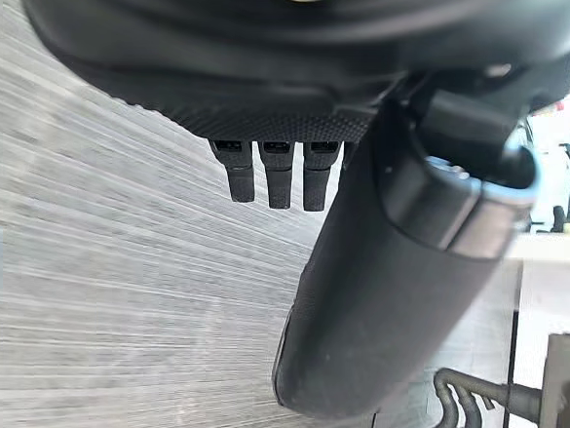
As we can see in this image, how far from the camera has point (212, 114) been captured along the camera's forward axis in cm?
7.4

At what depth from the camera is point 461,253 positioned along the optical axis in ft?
0.139

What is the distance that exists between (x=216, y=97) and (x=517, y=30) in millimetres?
48

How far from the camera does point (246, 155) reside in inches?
5.24

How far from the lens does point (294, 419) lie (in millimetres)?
881

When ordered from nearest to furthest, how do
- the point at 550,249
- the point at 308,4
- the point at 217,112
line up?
the point at 308,4 → the point at 217,112 → the point at 550,249

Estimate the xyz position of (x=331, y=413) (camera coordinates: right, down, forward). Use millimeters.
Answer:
(11, 47, 66)

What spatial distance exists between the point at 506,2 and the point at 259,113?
0.050 meters

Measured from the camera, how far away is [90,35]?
1.80 inches

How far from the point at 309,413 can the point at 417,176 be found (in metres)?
0.063

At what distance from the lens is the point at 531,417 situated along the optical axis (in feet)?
1.955

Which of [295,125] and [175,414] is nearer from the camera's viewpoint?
[295,125]

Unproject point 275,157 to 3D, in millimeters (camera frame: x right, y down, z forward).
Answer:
(-4, -26, 133)

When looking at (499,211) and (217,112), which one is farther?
(217,112)

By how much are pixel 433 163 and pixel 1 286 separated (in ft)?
2.138

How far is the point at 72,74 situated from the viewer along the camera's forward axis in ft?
1.775

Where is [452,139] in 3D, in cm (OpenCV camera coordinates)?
(2.8, -1.2, 4.7)

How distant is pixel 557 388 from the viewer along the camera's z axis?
1.792 ft

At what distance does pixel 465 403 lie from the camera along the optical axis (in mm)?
778

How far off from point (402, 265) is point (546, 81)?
0.037 m

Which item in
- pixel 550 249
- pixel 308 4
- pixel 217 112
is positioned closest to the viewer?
pixel 308 4

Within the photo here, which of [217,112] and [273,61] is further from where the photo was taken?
[217,112]

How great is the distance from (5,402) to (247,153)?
64.1cm
